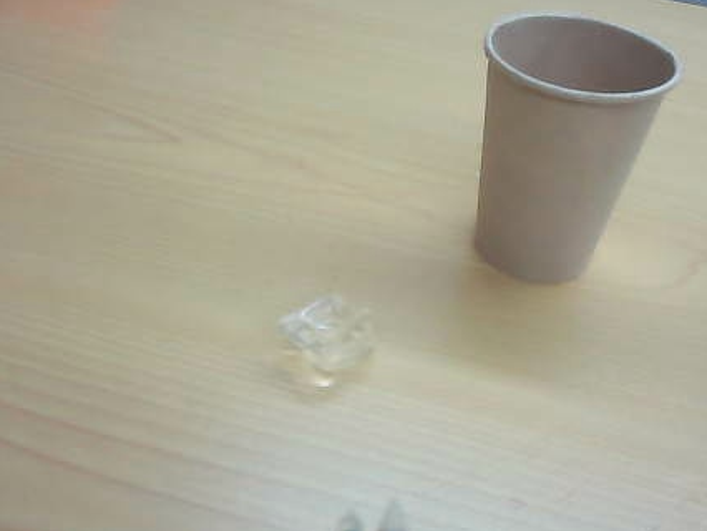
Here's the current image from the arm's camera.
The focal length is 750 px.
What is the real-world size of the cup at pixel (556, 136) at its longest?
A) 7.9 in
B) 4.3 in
B
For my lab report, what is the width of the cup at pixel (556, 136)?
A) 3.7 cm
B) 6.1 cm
B
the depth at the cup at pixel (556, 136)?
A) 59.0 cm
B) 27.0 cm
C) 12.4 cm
B
